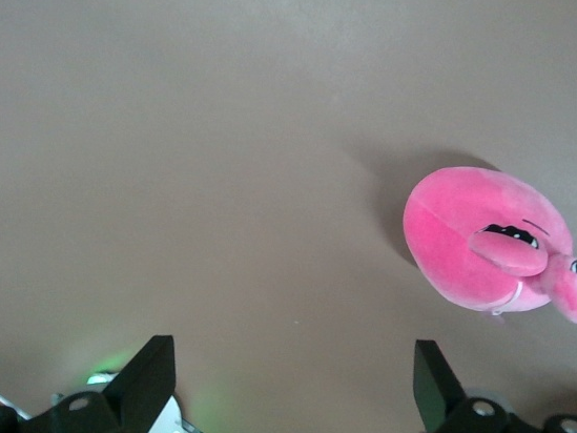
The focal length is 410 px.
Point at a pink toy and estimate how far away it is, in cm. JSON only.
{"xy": [489, 240], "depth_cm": 34.6}
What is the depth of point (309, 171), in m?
0.535
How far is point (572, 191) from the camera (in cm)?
49.1
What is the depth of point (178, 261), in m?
0.598
